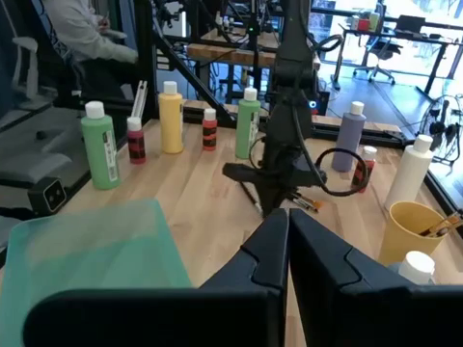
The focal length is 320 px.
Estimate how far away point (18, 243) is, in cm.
40.2
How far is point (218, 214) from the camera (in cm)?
56.8
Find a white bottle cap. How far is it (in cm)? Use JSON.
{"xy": [417, 268], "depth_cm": 36.8}
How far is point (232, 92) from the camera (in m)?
3.07
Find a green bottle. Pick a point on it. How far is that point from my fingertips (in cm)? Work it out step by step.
Where the fingertips would meet: pixel (294, 226), depth ≈ 10.9 cm
Green bottle: pixel (97, 129), depth ≈ 53.6 cm
Forward = object depth - fingertip depth = 53.6 - 10.9 = 42.7 cm
Right of the fingertips ≈ -29.5 cm
Down from the fingertips ≈ -9.2 cm
Total distance = √(forward² + right² + down²) = √(42.7² + (-29.5)² + (-9.2)²) = 52.7 cm
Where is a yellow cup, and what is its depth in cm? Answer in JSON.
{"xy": [413, 216], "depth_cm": 47.6}
